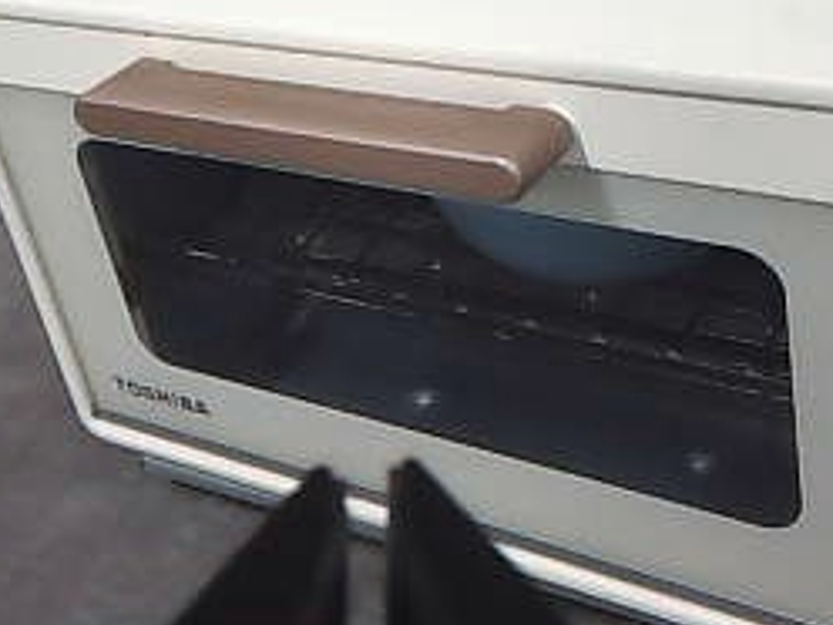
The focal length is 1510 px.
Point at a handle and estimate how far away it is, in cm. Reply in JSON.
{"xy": [478, 152], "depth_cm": 33.8}
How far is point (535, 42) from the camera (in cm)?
34.7
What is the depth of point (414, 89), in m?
0.365
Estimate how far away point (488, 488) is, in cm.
44.3
